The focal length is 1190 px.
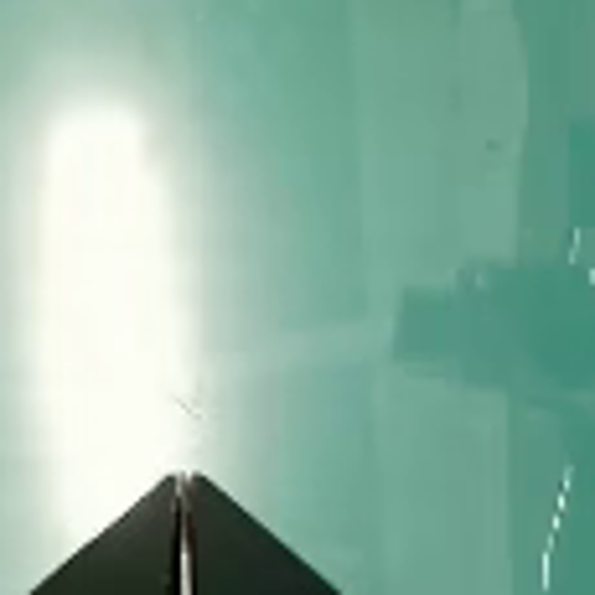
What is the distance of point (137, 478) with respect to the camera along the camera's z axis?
346 mm

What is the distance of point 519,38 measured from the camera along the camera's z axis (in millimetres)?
316

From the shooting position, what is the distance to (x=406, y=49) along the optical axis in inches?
12.66

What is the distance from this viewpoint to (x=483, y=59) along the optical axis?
318mm

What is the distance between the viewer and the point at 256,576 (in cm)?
13.2

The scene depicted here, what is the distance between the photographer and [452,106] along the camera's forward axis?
12.63 inches

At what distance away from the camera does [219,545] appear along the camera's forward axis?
5.61 inches

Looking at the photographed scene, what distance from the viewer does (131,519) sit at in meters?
0.148
